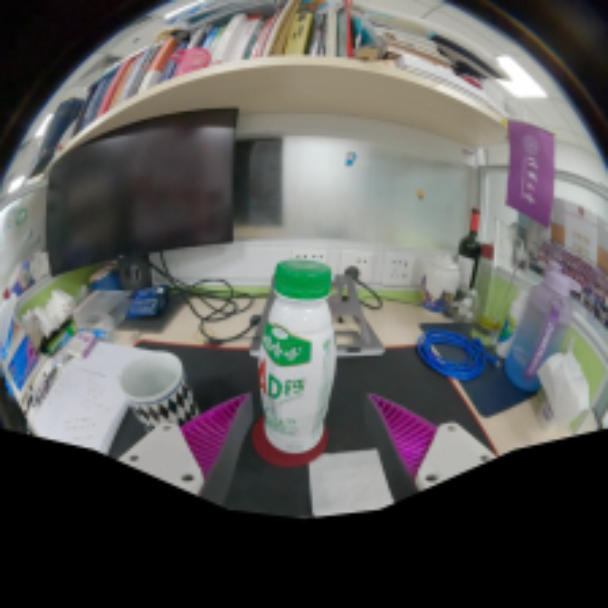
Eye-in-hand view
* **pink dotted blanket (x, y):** Not found
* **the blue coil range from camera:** 411 mm
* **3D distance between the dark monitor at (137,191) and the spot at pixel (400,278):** 683 mm
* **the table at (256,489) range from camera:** 181 mm
